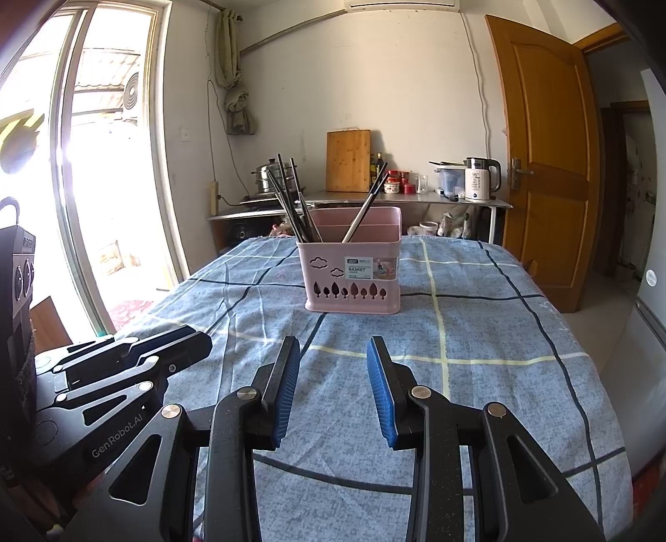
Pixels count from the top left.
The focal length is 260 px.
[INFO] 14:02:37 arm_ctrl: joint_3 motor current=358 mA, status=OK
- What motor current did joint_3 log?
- The log shows 358 mA for joint_3.
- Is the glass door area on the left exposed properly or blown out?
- Mostly blown out
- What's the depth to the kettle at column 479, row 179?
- 108 cm
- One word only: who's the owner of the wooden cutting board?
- Unknown
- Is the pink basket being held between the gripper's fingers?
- No, it isn't
